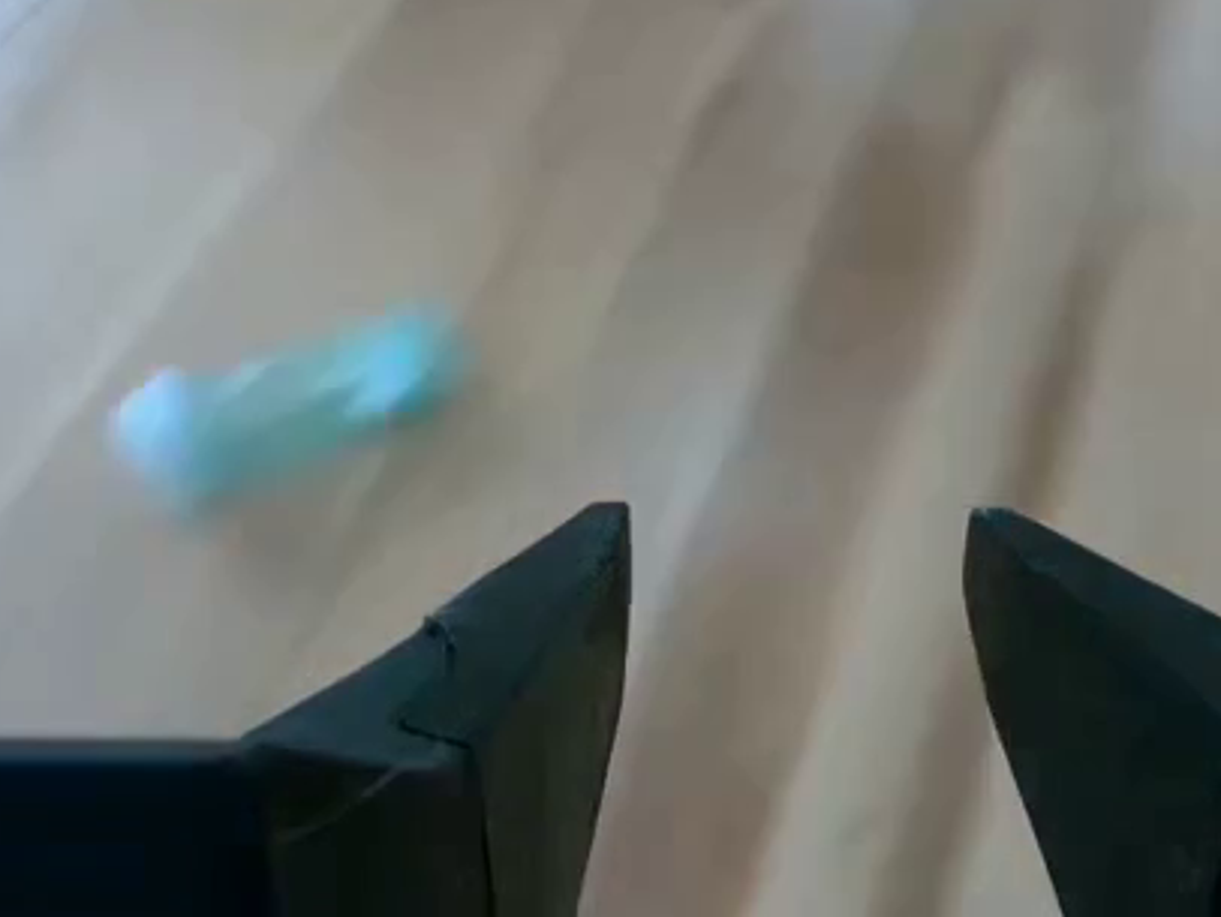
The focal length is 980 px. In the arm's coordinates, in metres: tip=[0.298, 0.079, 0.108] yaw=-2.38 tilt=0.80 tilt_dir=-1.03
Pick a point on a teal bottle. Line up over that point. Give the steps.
Teal bottle: pixel (287, 407)
Where the gripper would land: (653, 689)
Gap right in the picture ≈ -0.087 m
Gap up in the picture ≈ 0.058 m
Picture right, in the arm's axes = (cos(yaw), sin(yaw)) = (cos(-2.38), sin(-2.38)) = (-0.724, -0.690)
Picture up, in the arm's axes = (-sin(yaw), cos(yaw)) = (0.690, -0.724)
Move = gap right * picture right + gap up * picture up = -0.087 * (-0.724, -0.690) + 0.058 * (0.690, -0.724) = (0.103, 0.018) m
Goal = tip + move = (0.298, 0.079) + (0.103, 0.018) = (0.401, 0.097) m
Distance to move = sqrt(0.103^2 + 0.018^2) = 0.105 m
Already lined up (within 0.02 m)? 0.105 >= 0.02, so no
